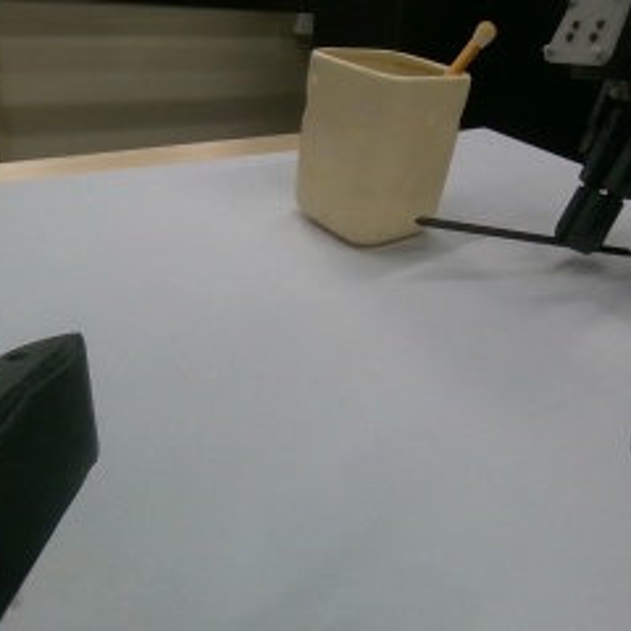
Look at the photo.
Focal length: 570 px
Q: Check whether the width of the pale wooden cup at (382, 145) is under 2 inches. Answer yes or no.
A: No.
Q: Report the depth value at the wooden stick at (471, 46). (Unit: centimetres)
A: 35.1 centimetres.
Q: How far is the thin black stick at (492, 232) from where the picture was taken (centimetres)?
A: 39.3 centimetres.
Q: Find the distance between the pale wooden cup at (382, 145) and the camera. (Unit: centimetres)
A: 33.9 centimetres.
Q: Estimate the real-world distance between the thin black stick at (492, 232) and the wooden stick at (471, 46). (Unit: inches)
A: 4.7 inches.
